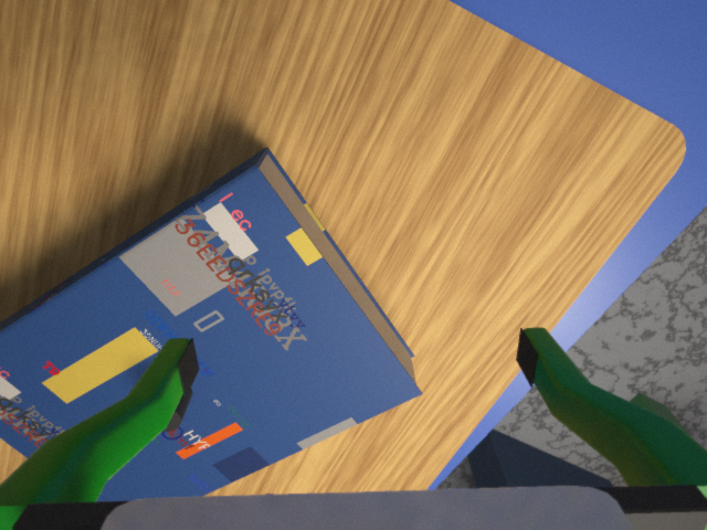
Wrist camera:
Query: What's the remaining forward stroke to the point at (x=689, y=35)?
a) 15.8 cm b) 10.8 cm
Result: b)
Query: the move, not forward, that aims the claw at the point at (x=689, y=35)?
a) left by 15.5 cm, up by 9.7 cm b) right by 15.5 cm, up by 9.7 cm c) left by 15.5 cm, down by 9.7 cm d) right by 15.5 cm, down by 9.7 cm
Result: b)
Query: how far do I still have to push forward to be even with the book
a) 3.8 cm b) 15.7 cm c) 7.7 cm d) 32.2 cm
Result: c)
